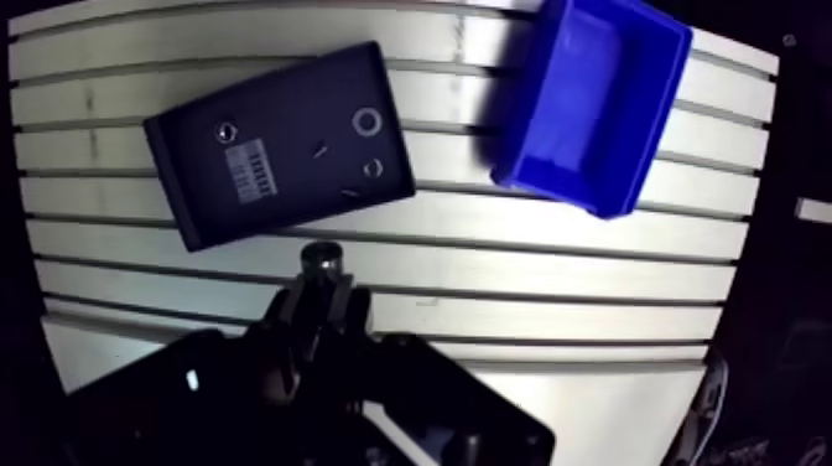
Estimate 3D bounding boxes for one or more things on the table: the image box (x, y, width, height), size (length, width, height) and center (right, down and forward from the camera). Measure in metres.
- black tray: [144, 42, 271, 210]; [0.205, 0.130, 0.030]; [-0.115, -0.067, 0.375] m

